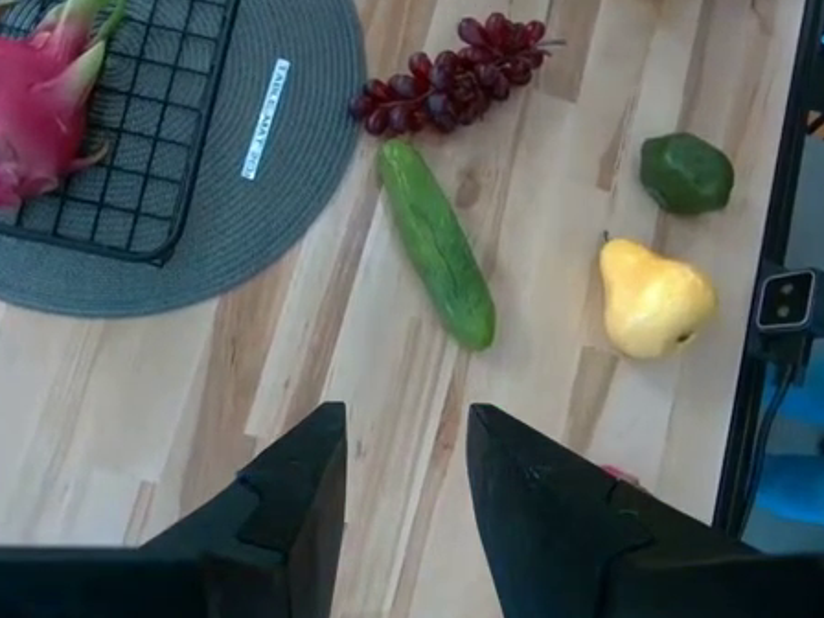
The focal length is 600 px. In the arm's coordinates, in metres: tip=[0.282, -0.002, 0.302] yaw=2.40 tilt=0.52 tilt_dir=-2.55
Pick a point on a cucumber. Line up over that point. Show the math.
Cucumber: pixel (434, 240)
Where the gripper would land: (320, 425)
Gap right in the image ≈ 0.076 m
Gap up in the image ≈ 0.126 m
Image right, in the arm's axes = (cos(yaw), sin(yaw)) = (cos(2.40), sin(2.40)) = (-0.737, 0.675)
Image up, in the arm's axes = (-sin(yaw), cos(yaw)) = (-0.675, -0.737)
Move = gap right × image right + gap up × image up = 0.076 × (-0.737, 0.675) + 0.126 × (-0.675, -0.737) = (-0.141, -0.042) m
New position = tip + move = (0.282, -0.002) + (-0.141, -0.042) = (0.141, -0.044) m
Distance to move = √((-0.141)² + (-0.042)²) = 0.147 m
Lined up before moving (within 0.02 m)? 0.147 ≥ 0.02, so no
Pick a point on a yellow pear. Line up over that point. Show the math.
Yellow pear: pixel (659, 293)
Where the gripper would land: (320, 425)
Gap right in the image ≈ 0.221 m
Gap up in the image ≈ 0.086 m
Image right, in the arm's axes = (cos(yaw), sin(yaw)) = (cos(2.40), sin(2.40)) = (-0.737, 0.675)
Image up, in the arm's axes = (-sin(yaw), cos(yaw)) = (-0.675, -0.737)
Move = gap right × image right + gap up × image up = 0.221 × (-0.737, 0.675) + 0.086 × (-0.675, -0.737) = (-0.221, 0.086) m
New position = tip + move = (0.282, -0.002) + (-0.221, 0.086) = (0.061, 0.084) m
Distance to move = √((-0.221)² + 0.086²) = 0.237 m
Lined up before moving (within 0.02 m)? 0.237 ≥ 0.02, so no
